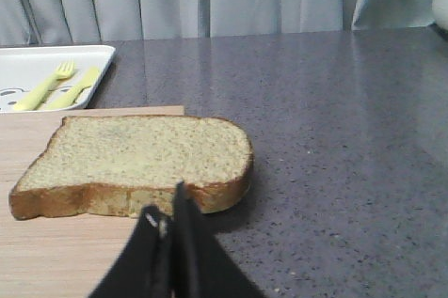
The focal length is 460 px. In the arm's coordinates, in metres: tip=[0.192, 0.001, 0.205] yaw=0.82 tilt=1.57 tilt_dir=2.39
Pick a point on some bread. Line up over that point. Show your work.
Bread: pixel (147, 162)
Where the gripper would land: below the image
Error right in the image ≈ -0.018 m
Error up in the image ≈ 0.163 m
Image right, in the arm's axes = (cos(yaw), sin(yaw)) = (cos(0.82), sin(0.82)) = (0.682, 0.731)
Image up, in the arm's axes = (-sin(yaw), cos(yaw)) = (-0.731, 0.682)
Move = error right × image right + error up × image up = -0.018 × (0.682, 0.731) + 0.163 × (-0.731, 0.682) = (-0.131, 0.098) m
Target = tip + move = (0.192, 0.001) + (-0.131, 0.098) = (0.061, 0.099) m
Distance to move = √((-0.131)² + 0.098²) = 0.164 m
Lined up before the move (within 0.02 m)? 0.164 ≥ 0.02, so no
